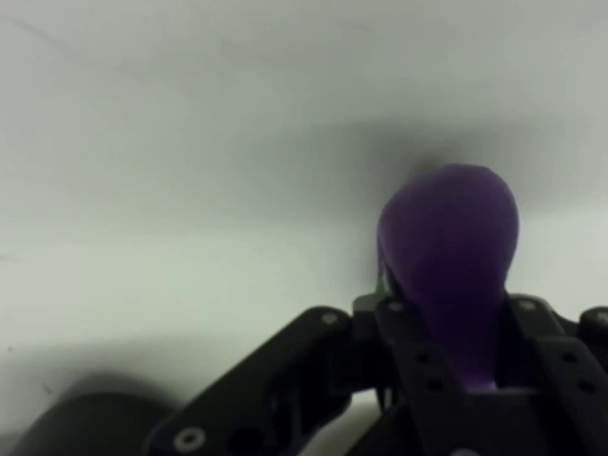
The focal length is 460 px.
Tell me: the spot at (483, 195) or the spot at (574, 166), which is nearer the camera? Reply in plain English.
It looks like the spot at (483, 195) is nearer.
Find the depth of the spot at (257, 296). (Unit: mm) Reply in plain English.
The spot at (257, 296) sits about 217mm away.
The spot at (166, 234) and the spot at (425, 133): distance (mm)? Reply in plain English.
Estimated: 119mm.
Which has the larger distance to the camera, the spot at (166, 234) or the spot at (425, 133)? Reply in plain English.
The spot at (166, 234) is further away.
